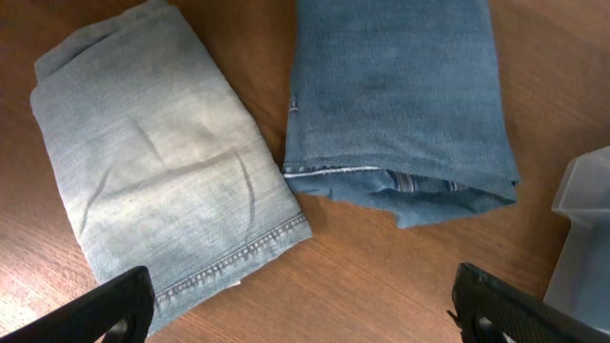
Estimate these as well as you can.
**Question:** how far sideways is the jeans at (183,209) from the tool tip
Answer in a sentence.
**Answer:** The off-center distance of the jeans at (183,209) from the gripper centerline is 0.097 m left.

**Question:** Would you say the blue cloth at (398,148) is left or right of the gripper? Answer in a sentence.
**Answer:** Compared with the jaws, the blue cloth at (398,148) is off to the right.

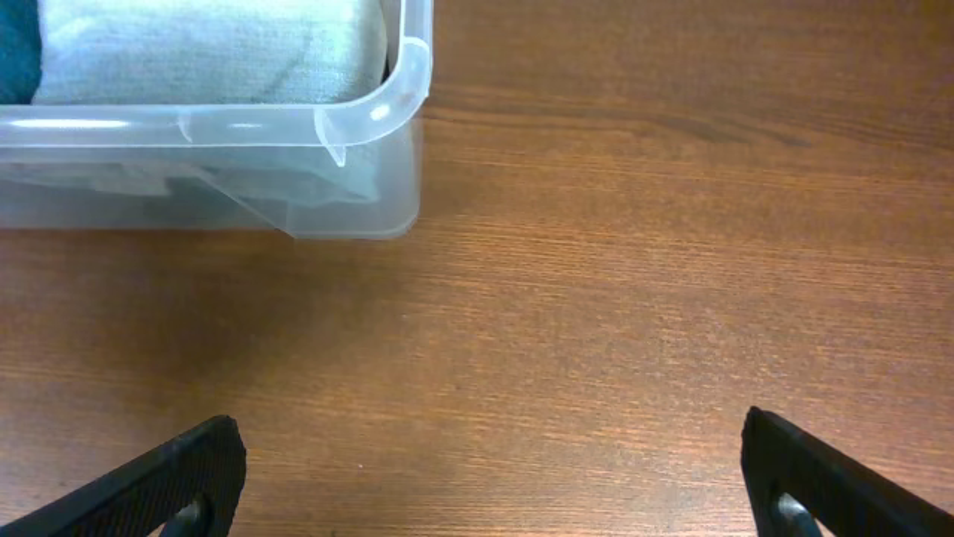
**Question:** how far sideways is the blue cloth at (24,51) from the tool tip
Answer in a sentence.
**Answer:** The off-center distance of the blue cloth at (24,51) from the gripper centerline is 0.189 m left.

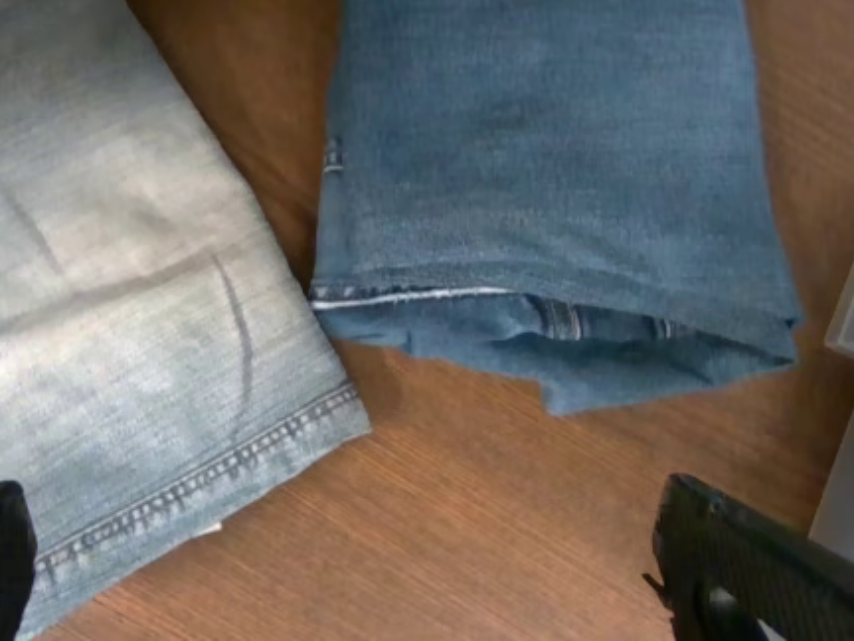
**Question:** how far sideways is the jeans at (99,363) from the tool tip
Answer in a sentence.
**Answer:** The off-center distance of the jeans at (99,363) from the gripper centerline is 0.096 m left.

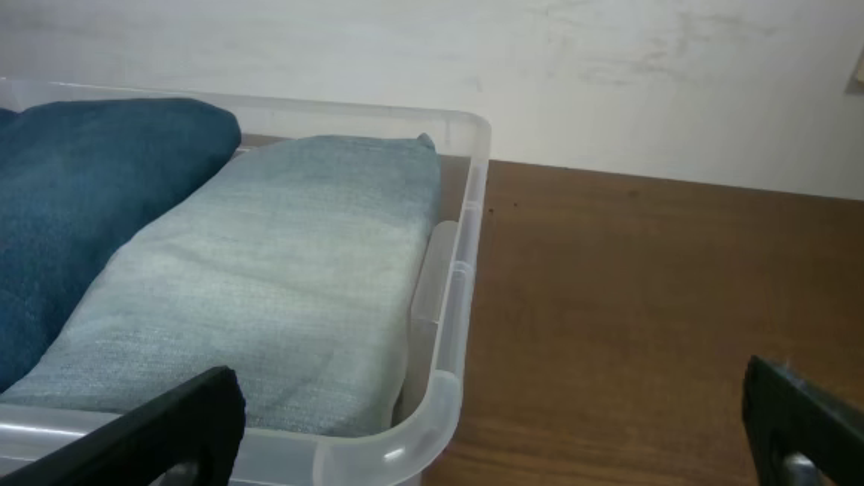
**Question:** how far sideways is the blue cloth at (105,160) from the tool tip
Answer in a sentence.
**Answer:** The off-center distance of the blue cloth at (105,160) from the gripper centerline is 0.207 m left.

